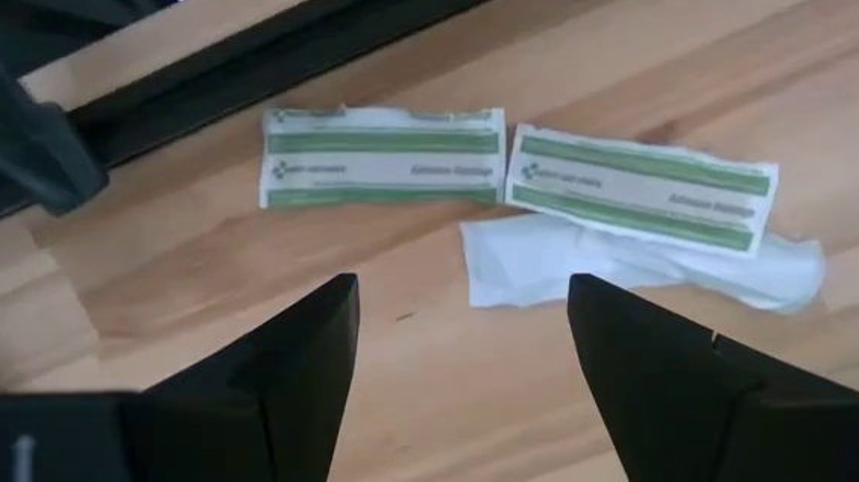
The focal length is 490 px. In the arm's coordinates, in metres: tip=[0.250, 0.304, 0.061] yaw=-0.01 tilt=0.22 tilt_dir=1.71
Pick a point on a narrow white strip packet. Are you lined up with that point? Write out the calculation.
Narrow white strip packet: pixel (375, 155)
Going straight down, the gripper lands at: (460, 242)
Offset right in the image ~ -0.029 m
Offset up in the image ~ 0.032 m
Image right, in the arm's axes = (cos(yaw), sin(yaw)) = (cos(-0.01), sin(-0.01)) = (1.000, -0.010)
Image up, in the arm's axes = (-sin(yaw), cos(yaw)) = (0.010, 1.000)
Move = offset right * image right + offset up * image up = -0.029 * (1.000, -0.010) + 0.032 * (0.010, 1.000) = (-0.029, 0.032) m
New position = tip + move = (0.250, 0.304) + (-0.029, 0.032) = (0.221, 0.336) m
Distance to move = sqrt((-0.029)**2 + 0.032**2) = 0.043 m
Lined up (within 0.02 m)? 0.043 >= 0.02, so no
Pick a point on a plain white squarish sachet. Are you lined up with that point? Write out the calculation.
Plain white squarish sachet: pixel (527, 252)
Going straight down, the gripper lands at: (460, 242)
Offset right in the image ~ 0.024 m
Offset up in the image ~ -0.003 m
Image right, in the arm's axes = (cos(yaw), sin(yaw)) = (cos(-0.01), sin(-0.01)) = (1.000, -0.010)
Image up, in the arm's axes = (-sin(yaw), cos(yaw)) = (0.010, 1.000)
Move = offset right * image right + offset up * image up = 0.024 * (1.000, -0.010) + (-0.003) * (0.010, 1.000) = (0.024, -0.003) m
New position = tip + move = (0.250, 0.304) + (0.024, -0.003) = (0.274, 0.301) m
Distance to move = sqrt(0.024**2 + (-0.003)**2) = 0.024 m
Lined up (within 0.02 m)? 0.024 >= 0.02, so no
